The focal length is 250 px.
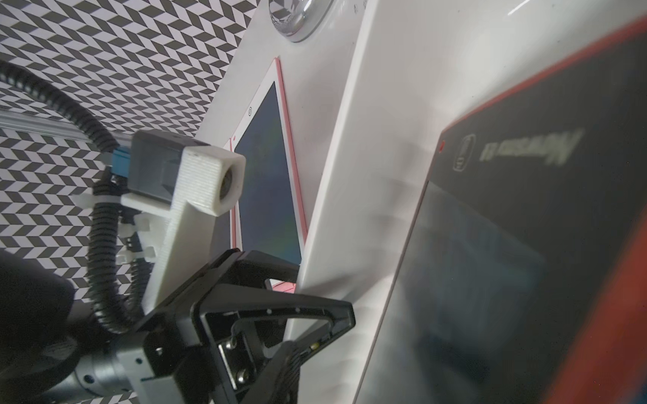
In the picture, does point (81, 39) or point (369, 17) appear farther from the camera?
point (81, 39)

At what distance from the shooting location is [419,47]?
0.396 feet

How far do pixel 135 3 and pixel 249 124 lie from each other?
30.2 centimetres

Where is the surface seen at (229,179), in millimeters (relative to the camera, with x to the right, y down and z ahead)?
(-48, -10, 131)

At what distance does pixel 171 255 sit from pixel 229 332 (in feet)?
0.15

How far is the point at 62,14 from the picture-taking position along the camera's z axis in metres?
0.45

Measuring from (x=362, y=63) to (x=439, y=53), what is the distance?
44mm

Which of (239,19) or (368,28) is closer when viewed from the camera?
(368,28)

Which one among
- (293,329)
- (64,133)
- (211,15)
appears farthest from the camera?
(64,133)

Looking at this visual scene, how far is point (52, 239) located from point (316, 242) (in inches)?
34.05

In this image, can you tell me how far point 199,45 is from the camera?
0.52 meters

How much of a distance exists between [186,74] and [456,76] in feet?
2.07

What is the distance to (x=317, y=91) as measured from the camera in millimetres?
252

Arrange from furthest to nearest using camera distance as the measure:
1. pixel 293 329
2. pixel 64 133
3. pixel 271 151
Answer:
pixel 64 133 > pixel 271 151 > pixel 293 329

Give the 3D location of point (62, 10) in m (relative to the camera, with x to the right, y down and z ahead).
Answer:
(-0.438, -0.300, 0.440)

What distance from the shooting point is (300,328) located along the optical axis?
14.2cm

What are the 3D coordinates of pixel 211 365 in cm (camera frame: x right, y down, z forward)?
(-5.8, 7.9, 13.2)

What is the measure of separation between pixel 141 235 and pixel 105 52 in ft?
1.91

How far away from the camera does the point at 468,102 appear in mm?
138

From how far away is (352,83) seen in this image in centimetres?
11.6

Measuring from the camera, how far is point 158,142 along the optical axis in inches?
4.97

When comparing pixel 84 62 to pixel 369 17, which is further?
pixel 84 62

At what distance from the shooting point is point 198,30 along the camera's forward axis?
1.628 ft
